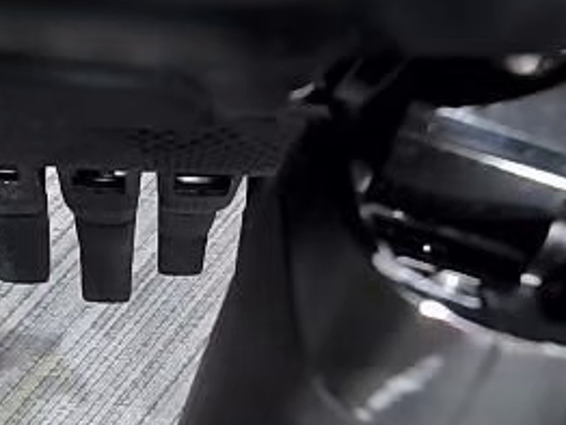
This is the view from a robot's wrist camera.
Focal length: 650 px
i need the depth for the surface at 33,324 approx. 60.7 centimeters
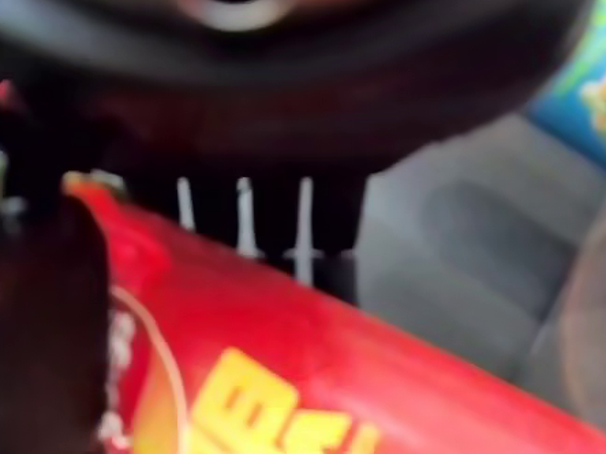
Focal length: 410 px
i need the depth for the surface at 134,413 approx. 7.5 centimeters
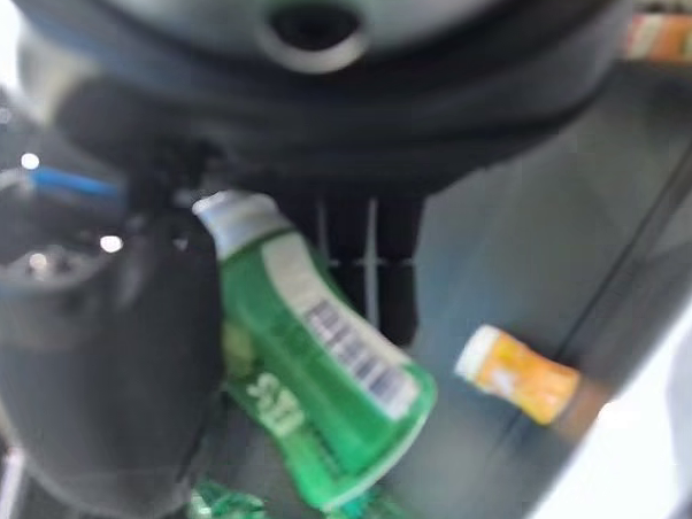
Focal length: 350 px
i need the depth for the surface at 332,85 approx. 5.3 centimeters
